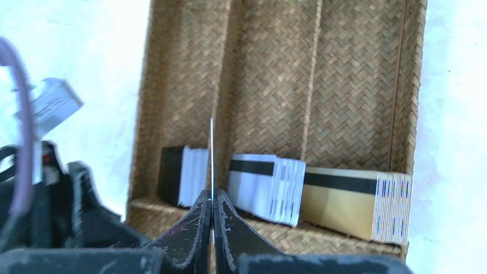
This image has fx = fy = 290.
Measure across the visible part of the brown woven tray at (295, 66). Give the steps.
Real size: about 25.5 cm
Opposite edges: (138, 116), (416, 116)
Size in the image = 416 - 138 = 278 px
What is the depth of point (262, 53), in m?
0.324
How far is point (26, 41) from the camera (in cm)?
42.9
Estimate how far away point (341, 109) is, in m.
0.296
